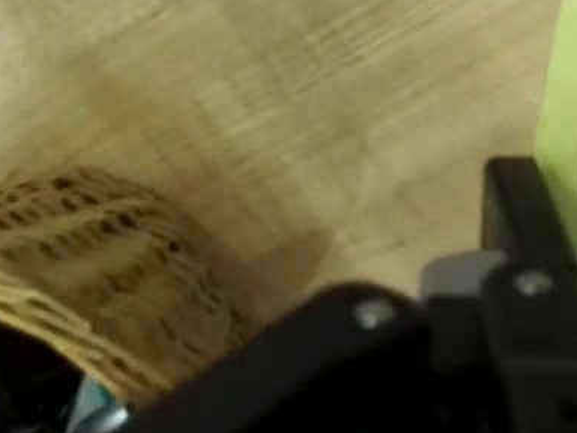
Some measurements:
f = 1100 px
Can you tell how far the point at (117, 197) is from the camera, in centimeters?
33.2cm
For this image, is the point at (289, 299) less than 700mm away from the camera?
Yes
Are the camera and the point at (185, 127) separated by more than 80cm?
No
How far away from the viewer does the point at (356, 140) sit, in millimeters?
326mm
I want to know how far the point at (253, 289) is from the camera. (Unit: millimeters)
349mm
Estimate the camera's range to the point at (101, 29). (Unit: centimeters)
32.6cm
